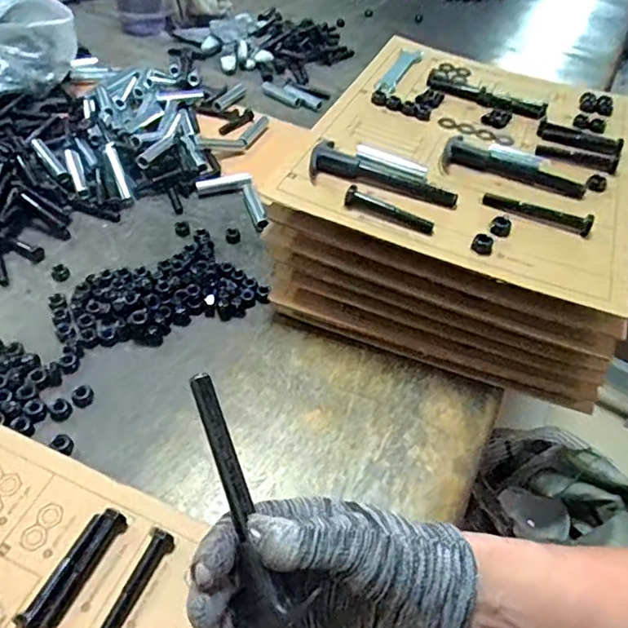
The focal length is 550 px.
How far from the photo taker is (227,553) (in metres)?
0.260

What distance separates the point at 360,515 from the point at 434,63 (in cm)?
57.1

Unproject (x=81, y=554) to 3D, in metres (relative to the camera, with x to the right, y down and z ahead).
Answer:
(-0.154, 0.159, 0.365)

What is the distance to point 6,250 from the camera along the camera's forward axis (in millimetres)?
585

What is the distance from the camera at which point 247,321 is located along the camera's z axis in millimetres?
533

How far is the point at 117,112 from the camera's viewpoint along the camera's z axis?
0.742 m

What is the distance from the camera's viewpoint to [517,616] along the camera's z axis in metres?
0.286

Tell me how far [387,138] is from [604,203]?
20.6 cm

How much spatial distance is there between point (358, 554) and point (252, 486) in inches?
6.97

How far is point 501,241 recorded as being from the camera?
0.446 meters

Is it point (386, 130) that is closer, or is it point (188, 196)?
point (386, 130)

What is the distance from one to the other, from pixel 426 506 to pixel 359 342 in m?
0.161

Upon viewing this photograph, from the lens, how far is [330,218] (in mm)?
450

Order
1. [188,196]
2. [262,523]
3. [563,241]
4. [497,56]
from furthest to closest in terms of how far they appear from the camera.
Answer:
1. [497,56]
2. [188,196]
3. [563,241]
4. [262,523]

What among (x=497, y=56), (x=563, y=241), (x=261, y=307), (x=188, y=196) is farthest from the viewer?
(x=497, y=56)

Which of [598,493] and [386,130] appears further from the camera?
[598,493]

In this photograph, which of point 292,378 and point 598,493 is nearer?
point 292,378

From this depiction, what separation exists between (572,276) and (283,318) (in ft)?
0.849

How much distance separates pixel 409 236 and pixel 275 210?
0.116 meters

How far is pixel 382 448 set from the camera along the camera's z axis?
0.449 metres

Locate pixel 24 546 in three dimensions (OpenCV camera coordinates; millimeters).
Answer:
(-196, 158, 375)

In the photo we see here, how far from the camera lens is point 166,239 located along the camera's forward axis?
23.67 inches

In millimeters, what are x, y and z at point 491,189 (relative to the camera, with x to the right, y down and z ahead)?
(158, -111, 492)
